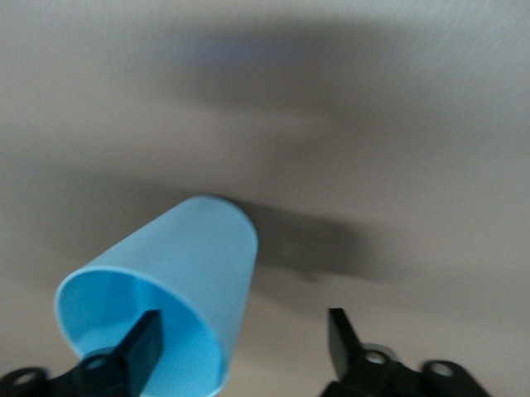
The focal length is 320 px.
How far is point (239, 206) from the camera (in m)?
0.194
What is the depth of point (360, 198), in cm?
17.3
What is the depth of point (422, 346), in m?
0.205
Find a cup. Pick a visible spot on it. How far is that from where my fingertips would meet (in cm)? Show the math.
Where the fingertips would meet: pixel (246, 316), depth ~ 16.4 cm
Cup: pixel (185, 266), depth ~ 13.3 cm
Ahead = object depth - fingertip depth = 13.3 - 16.4 = -3.1 cm
Right of the fingertips ~ -2.3 cm
Down from the fingertips ~ -3.2 cm
Distance = sqrt(ahead**2 + right**2 + down**2) = sqrt((-3.1)**2 + (-2.3)**2 + (-3.2)**2) = 5.0 cm
